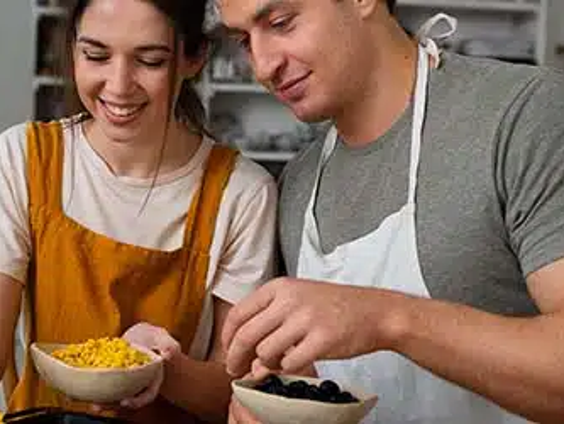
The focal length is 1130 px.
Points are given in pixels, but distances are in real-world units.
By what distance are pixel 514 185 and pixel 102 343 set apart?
44 centimetres

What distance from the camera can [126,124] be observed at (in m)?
1.33

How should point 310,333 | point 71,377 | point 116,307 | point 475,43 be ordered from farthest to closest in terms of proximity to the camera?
point 475,43 → point 116,307 → point 71,377 → point 310,333

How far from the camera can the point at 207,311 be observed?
1411 mm

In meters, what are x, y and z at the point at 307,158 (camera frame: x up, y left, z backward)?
(0.07, -0.03, -1.46)

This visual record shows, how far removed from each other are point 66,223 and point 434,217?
453mm

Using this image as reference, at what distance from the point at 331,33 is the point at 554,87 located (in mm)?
237

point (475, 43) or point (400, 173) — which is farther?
point (475, 43)

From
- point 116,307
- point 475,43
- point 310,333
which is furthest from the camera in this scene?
point 475,43

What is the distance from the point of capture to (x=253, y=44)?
1214 millimetres

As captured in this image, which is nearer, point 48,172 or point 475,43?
point 48,172

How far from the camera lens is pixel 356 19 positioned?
1.24m

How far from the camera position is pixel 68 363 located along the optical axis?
1.10 meters

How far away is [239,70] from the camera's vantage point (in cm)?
389

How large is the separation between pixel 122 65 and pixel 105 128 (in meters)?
0.11

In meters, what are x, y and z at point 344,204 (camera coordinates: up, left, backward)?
(0.01, -0.07, -1.33)

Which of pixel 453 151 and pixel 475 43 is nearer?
pixel 453 151

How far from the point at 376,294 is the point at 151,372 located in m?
0.28

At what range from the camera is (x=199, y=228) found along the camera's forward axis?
1.40 meters

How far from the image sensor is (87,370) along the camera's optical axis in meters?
1.07

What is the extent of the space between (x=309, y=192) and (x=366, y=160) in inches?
4.7

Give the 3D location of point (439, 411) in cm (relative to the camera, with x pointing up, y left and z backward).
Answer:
(-22, -17, -124)

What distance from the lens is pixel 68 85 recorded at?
1.41 metres
